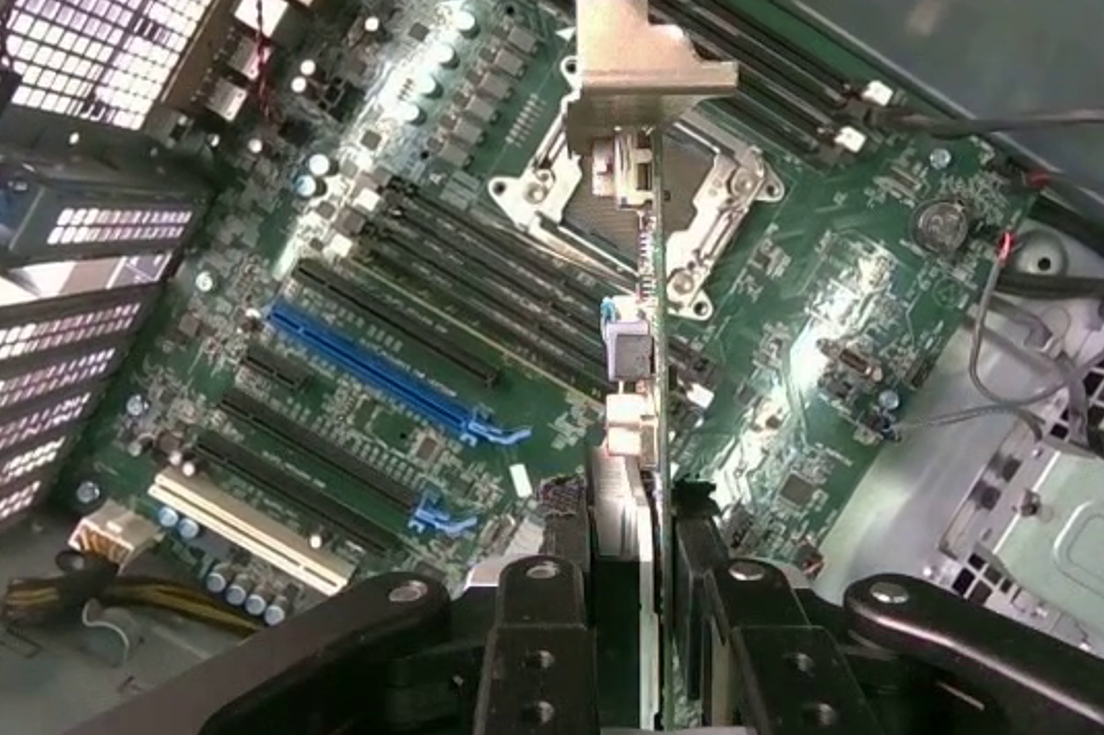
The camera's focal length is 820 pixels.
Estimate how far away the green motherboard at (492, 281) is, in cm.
33.0
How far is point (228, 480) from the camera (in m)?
0.327
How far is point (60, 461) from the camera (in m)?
0.321
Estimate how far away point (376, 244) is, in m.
0.317
